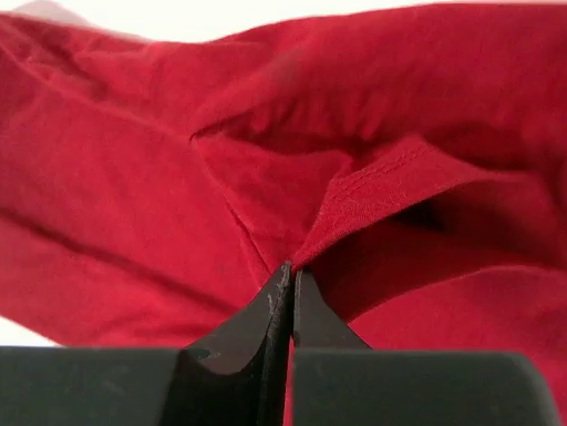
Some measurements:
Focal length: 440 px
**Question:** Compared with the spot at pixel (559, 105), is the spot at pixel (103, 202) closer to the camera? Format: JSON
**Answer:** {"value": false}

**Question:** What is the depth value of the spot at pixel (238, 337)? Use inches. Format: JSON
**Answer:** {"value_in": 3.4}

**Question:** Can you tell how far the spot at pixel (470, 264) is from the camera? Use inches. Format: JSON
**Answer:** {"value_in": 7.4}

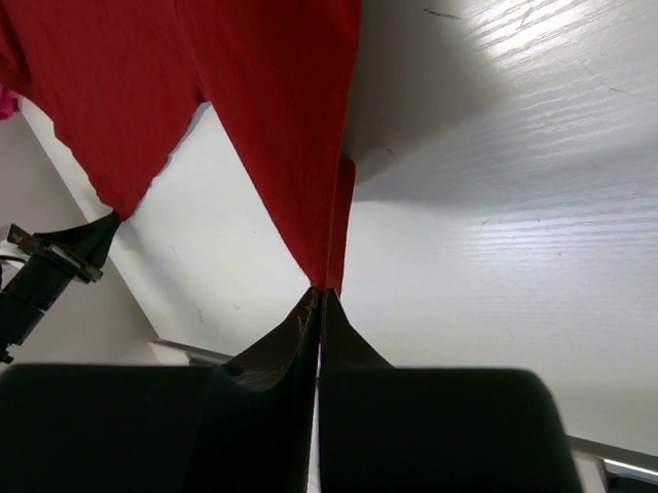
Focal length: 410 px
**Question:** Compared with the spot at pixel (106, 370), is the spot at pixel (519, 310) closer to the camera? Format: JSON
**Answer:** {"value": false}

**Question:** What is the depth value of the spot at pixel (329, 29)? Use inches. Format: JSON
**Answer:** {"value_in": 7.7}

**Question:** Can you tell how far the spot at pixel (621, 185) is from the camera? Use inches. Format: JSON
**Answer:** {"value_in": 6.4}

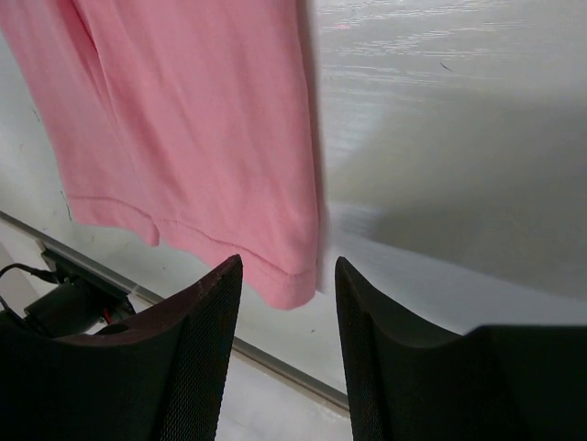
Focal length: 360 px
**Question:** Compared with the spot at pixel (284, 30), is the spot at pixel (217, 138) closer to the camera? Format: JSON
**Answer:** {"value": false}

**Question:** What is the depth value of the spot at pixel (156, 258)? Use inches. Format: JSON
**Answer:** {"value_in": 11.6}

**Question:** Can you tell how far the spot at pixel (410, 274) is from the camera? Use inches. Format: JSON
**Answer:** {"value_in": 6.0}

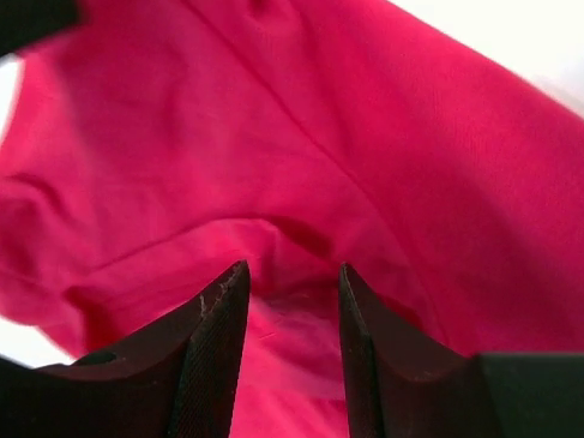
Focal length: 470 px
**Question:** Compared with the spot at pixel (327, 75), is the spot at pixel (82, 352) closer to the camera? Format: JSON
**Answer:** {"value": false}

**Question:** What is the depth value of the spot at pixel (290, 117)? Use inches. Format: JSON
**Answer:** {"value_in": 6.1}

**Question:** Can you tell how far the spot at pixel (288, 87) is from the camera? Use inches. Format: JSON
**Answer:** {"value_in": 6.0}

